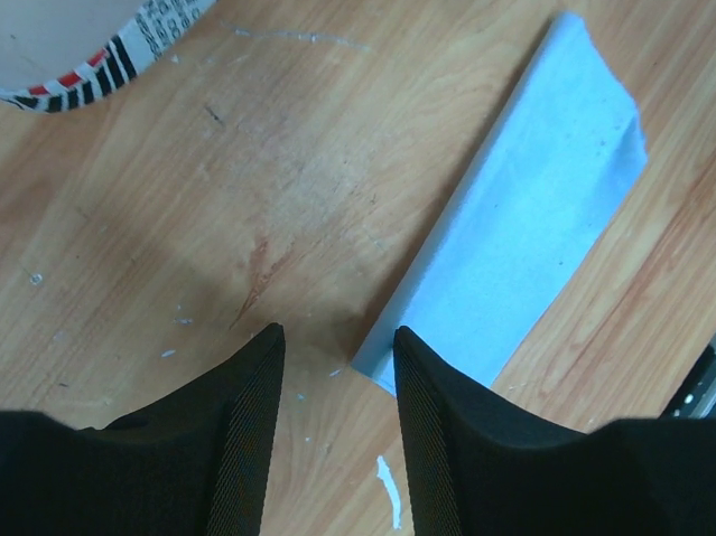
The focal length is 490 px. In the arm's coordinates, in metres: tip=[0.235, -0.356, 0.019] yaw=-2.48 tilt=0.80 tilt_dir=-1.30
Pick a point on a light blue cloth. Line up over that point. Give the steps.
Light blue cloth: at (558, 163)
Spot straight below the gripper: (324, 324)
Offset right in the image ≈ 0.090 m
Offset up in the image ≈ 0.055 m
Image right, in the arm's axes = (cos(yaw), sin(yaw)) = (cos(-2.48), sin(-2.48)) = (-0.789, -0.614)
Image up, in the arm's axes = (-sin(yaw), cos(yaw)) = (0.614, -0.789)
Move = offset right · image right + offset up · image up = 0.090 · (-0.789, -0.614) + 0.055 · (0.614, -0.789) = (-0.037, -0.099) m
New position = tip + move = (0.235, -0.356) + (-0.037, -0.099) = (0.198, -0.455) m
Length of the move = √((-0.037)² + (-0.099)²) = 0.106 m
Lined up before moving (within 0.02 m)? 0.106 ≥ 0.02, so no
